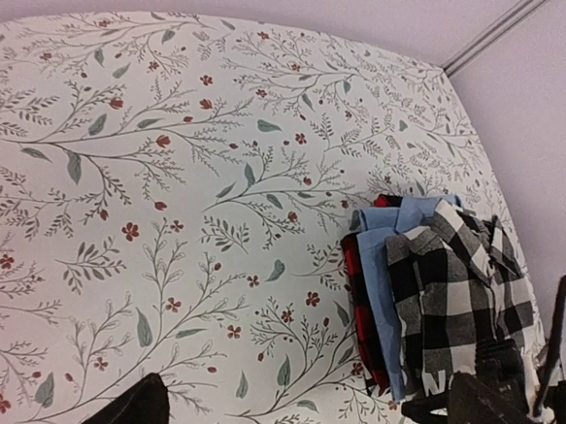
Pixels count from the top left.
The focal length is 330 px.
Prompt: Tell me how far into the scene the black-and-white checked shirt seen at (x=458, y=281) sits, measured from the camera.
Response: Looks like 32.0 cm.

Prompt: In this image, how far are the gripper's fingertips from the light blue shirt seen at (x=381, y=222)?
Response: 30.0 cm away.

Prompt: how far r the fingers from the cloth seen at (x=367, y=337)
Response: The fingertips are 26.5 cm from the cloth seen at (x=367, y=337).

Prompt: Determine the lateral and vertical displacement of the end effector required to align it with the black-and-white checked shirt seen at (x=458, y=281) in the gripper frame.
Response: The alignment correction needed for the black-and-white checked shirt seen at (x=458, y=281) in the gripper's frame is 15.7 cm to the right and 10.1 cm down.

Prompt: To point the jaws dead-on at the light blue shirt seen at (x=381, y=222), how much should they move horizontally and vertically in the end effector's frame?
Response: The in-plane displacement from the gripper axis to the light blue shirt seen at (x=381, y=222) amounts to 8.3 cm to the right and 6.8 cm down.

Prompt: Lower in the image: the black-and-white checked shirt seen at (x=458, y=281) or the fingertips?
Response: The fingertips are lower in the image.

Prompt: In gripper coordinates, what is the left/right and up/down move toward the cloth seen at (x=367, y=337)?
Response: The in-plane displacement from the gripper axis to the cloth seen at (x=367, y=337) amounts to 6.4 cm to the right and 16.7 cm down.

